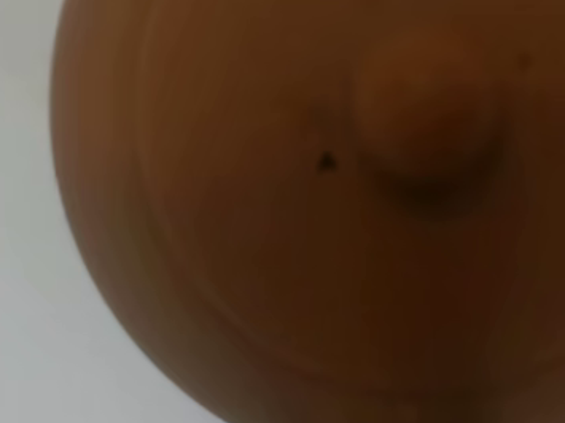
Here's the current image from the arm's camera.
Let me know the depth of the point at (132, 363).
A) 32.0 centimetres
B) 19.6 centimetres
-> A
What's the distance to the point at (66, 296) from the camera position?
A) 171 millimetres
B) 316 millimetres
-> B
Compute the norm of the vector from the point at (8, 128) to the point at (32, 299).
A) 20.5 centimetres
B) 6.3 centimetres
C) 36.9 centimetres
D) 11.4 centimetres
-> B
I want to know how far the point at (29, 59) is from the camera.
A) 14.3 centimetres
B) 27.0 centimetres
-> B
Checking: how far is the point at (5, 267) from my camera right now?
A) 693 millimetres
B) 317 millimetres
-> B
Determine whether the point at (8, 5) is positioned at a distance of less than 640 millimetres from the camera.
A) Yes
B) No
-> A
